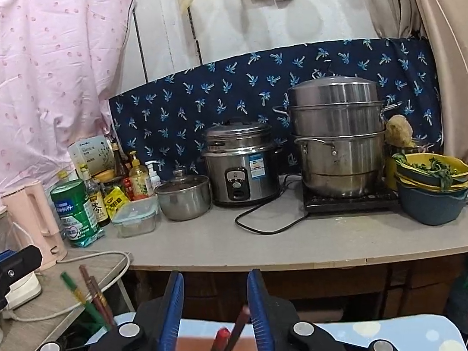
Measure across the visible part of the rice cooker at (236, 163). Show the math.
True span: about 23.1 cm
Edges: (206, 166), (276, 161)
Apparent span = sqrt((276 - 206)^2 + (166 - 161)^2) = 70 px
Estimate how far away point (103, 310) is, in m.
0.269
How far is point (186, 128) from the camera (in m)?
1.129
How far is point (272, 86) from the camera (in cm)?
93.9
